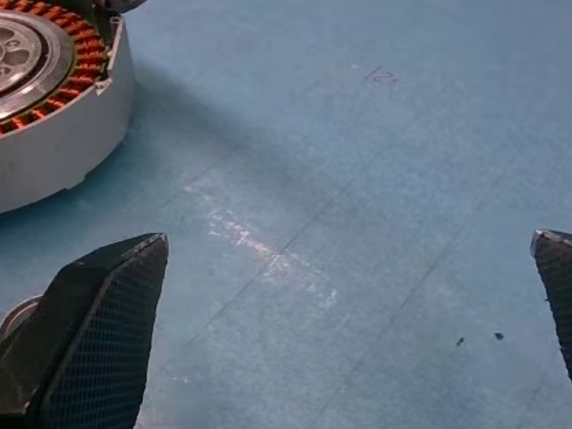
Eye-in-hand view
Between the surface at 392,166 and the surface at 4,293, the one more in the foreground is the surface at 4,293.
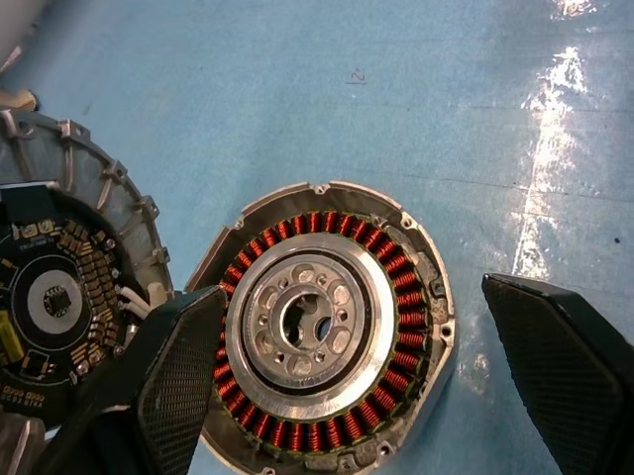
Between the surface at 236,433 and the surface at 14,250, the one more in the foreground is the surface at 14,250.
